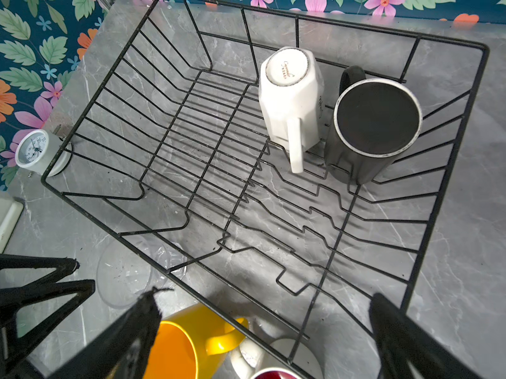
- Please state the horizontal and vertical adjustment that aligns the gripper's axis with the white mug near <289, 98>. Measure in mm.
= 31 to the right, 62 up
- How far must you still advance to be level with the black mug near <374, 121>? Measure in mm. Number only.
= 144
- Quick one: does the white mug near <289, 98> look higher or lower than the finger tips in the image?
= Higher.
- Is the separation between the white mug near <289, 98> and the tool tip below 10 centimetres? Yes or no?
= No.
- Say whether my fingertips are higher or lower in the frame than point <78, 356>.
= Higher.
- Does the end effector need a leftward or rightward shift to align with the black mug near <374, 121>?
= right
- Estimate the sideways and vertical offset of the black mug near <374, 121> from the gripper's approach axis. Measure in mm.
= 110 to the right, 45 up
